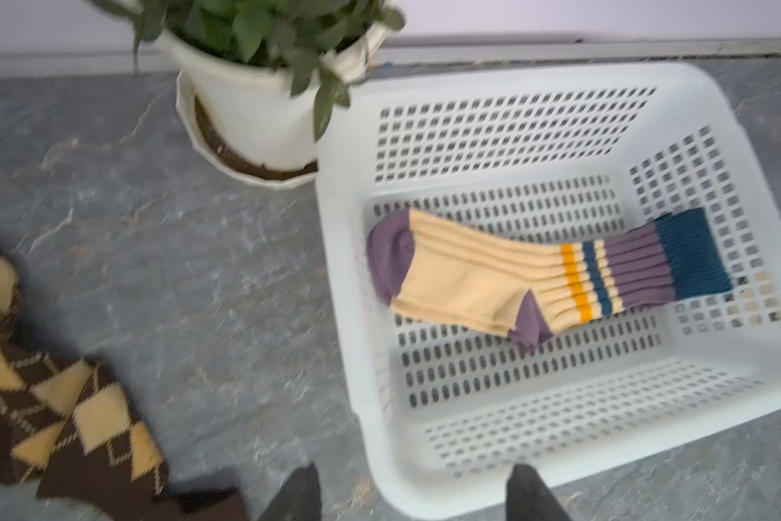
Swinging the camera left or right would put the dark-brown argyle sock located at (48, 423) closer to the centre of view. Which is it? left
Which half of the picture would contain the dark-brown argyle sock located at (48, 423), right or left, after a flip that keeps the left and right edges where they are? left
